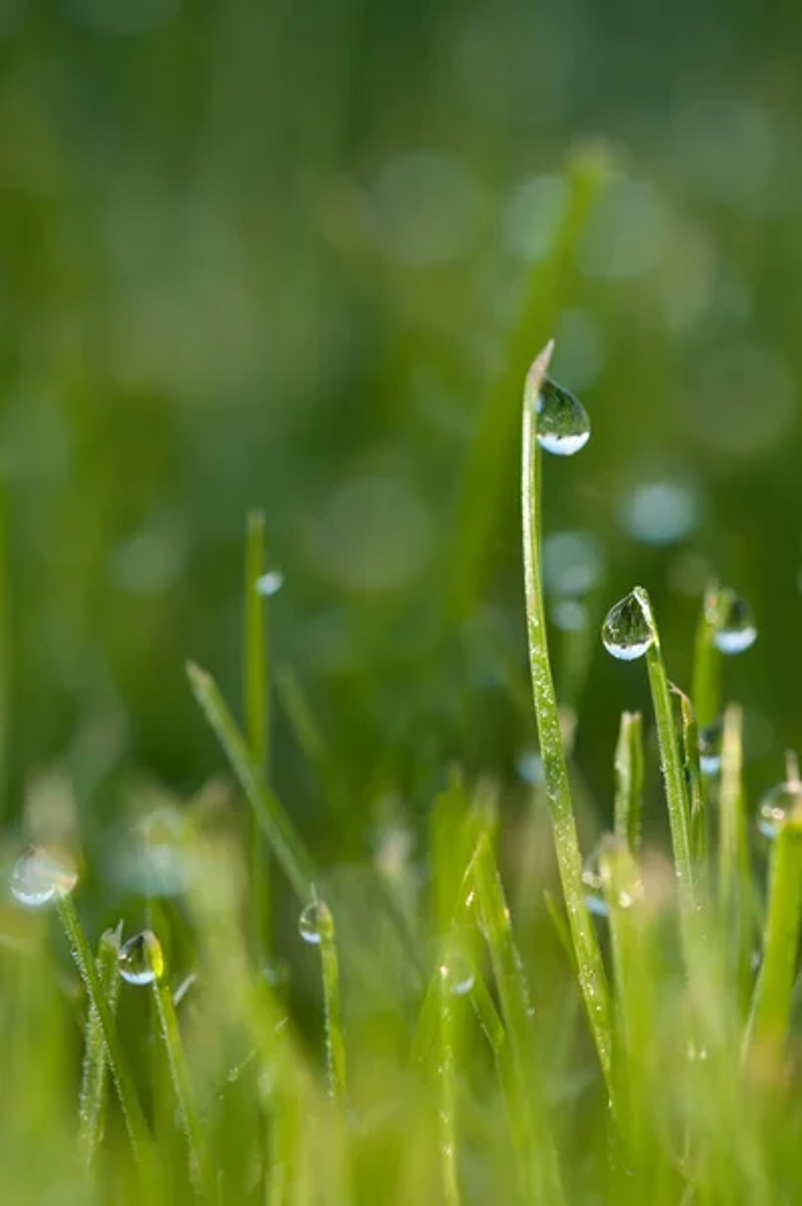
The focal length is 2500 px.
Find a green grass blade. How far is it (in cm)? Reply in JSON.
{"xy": [553, 738], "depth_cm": 8.2}
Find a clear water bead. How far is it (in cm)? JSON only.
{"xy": [561, 421], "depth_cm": 9.2}
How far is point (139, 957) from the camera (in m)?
0.08
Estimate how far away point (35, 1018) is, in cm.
8.3
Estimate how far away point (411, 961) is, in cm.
9.4
